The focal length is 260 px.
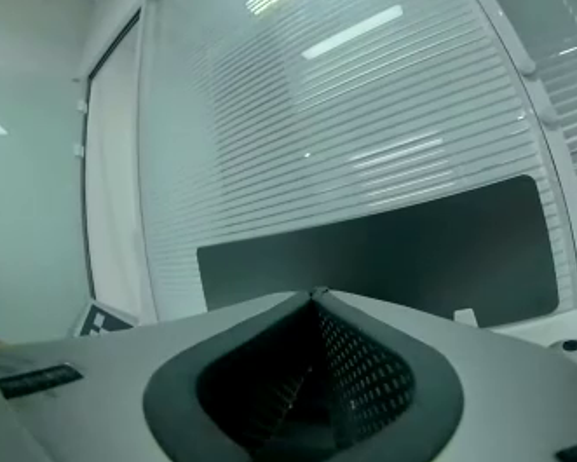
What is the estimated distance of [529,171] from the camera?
33.0 cm

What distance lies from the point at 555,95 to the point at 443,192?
263 millimetres

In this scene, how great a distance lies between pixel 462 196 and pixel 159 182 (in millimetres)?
932

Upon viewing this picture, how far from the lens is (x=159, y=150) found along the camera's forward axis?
0.904 meters

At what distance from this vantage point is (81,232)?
148.9cm

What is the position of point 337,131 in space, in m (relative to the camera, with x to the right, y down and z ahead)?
(0.103, -0.207, 0.521)

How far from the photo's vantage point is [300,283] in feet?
1.848

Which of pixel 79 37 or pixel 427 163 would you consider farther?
pixel 79 37

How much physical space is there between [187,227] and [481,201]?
2.574 feet

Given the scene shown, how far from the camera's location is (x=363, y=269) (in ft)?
1.587

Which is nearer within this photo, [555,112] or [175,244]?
[555,112]

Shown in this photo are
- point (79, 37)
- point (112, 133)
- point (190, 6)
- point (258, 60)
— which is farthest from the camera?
point (79, 37)

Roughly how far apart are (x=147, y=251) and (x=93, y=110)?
1.256 metres

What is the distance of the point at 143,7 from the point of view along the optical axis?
0.951 metres

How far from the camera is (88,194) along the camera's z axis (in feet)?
4.928

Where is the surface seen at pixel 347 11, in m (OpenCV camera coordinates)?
(0.132, -0.500, 0.459)

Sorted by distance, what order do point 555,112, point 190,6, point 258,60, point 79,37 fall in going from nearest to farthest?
point 555,112, point 258,60, point 190,6, point 79,37

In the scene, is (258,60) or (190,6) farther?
(190,6)

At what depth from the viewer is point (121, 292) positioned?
51.40 inches

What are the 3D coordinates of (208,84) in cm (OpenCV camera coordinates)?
(-26.6, -44.9, 73.3)

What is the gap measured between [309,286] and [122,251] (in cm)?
110.2

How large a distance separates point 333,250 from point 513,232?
31.4 cm

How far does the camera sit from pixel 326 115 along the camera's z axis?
52.9cm
